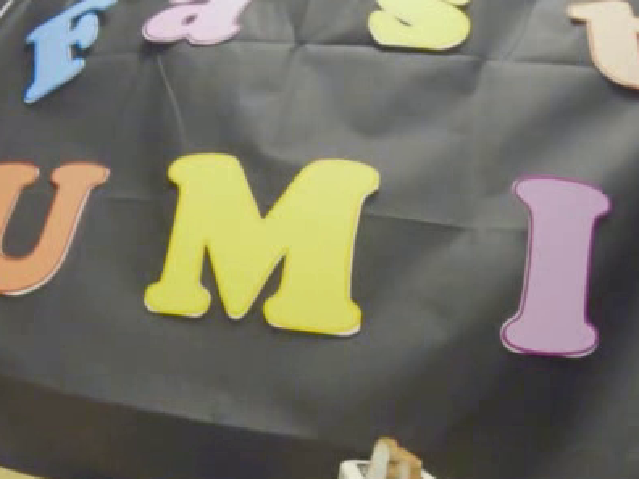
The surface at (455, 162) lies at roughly 0.837m from the camera.
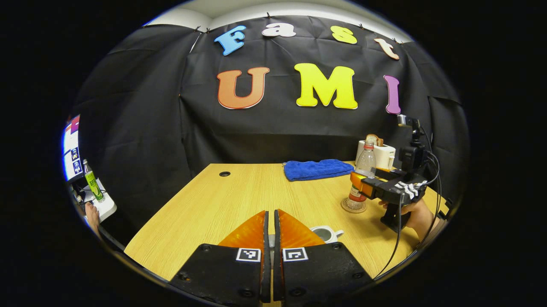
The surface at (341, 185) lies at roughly 0.478m from the camera.
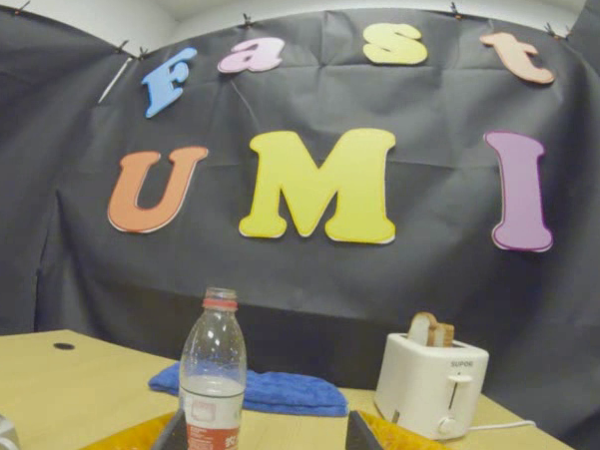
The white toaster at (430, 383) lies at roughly 0.364m from the camera.
